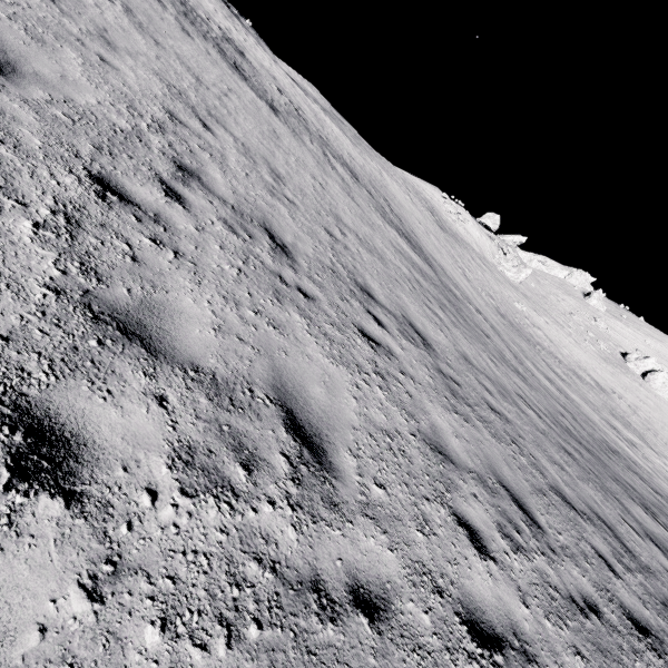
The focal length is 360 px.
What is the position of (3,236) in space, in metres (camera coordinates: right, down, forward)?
(-2.48, -0.73, 2.70)

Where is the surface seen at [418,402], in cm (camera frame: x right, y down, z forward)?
(133, 108, 559)

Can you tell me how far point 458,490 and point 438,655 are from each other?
2101 millimetres

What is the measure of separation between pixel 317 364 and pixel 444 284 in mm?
14696

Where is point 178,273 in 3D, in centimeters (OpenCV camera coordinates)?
(-165, -64, 381)

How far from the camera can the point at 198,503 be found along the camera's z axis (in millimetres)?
2239

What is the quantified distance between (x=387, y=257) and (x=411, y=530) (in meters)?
10.2

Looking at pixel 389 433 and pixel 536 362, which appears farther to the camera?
pixel 536 362

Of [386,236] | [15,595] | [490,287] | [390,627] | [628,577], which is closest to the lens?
[15,595]

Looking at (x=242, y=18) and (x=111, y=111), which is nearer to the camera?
(x=111, y=111)

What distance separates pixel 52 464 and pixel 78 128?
15.0ft

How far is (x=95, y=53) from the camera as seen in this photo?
21.6ft

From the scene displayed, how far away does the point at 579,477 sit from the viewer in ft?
29.7

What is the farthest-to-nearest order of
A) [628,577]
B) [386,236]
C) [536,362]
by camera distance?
1. [536,362]
2. [386,236]
3. [628,577]

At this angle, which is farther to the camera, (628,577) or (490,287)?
(490,287)

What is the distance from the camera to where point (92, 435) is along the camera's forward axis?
212cm

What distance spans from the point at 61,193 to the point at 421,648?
4979 mm

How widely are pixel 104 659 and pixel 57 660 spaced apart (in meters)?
0.17

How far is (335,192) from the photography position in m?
13.3

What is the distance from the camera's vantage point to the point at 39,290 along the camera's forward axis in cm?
258

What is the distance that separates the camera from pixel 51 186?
346 centimetres

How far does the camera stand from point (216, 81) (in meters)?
11.4

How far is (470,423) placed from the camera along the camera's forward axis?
6462mm
